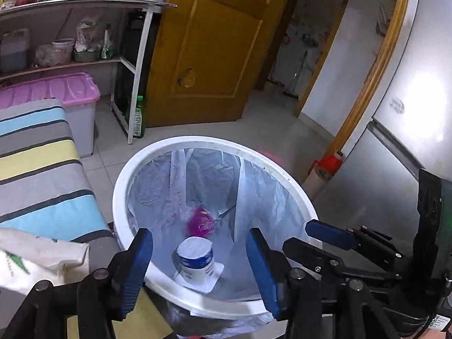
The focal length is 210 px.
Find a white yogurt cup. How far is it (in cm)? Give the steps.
Location: (194, 252)
Opposite edges: (179, 261), (213, 257)
Size in pixels = sqrt((213 - 179)**2 + (261 - 257)**2) = 34 px
True size ~ 4.6 cm
Depth = focal length * true size / size in pixels = 210 * 4.6 / 34 = 28.4 cm
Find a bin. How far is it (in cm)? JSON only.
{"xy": [177, 174], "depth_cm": 30.9}
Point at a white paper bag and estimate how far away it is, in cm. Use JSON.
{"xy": [28, 261], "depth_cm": 8.4}
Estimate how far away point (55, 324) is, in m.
0.048
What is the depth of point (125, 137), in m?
1.111
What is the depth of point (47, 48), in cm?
67.6
